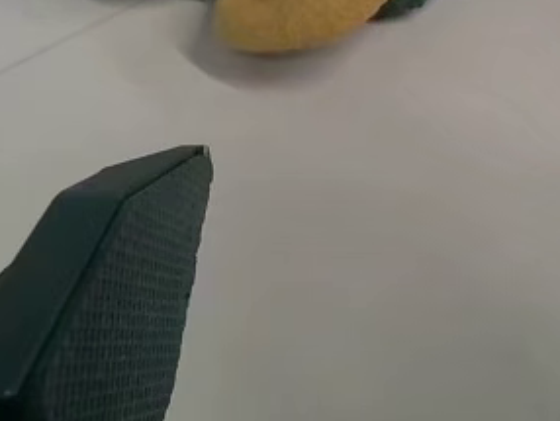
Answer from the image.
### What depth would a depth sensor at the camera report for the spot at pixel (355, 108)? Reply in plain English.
Looks like 25.3 centimetres.

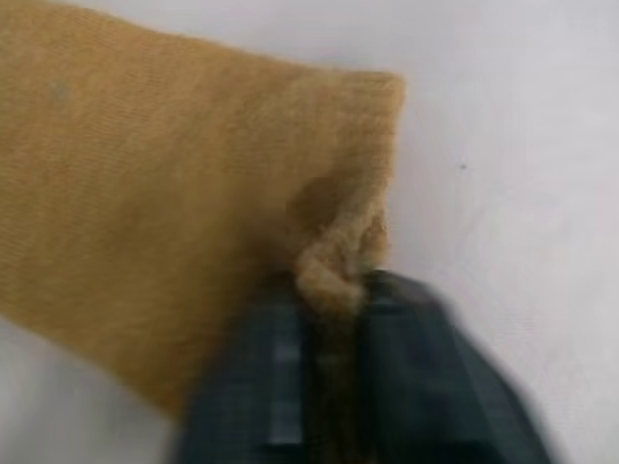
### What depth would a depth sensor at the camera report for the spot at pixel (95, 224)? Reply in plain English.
Looks like 10.0 centimetres.

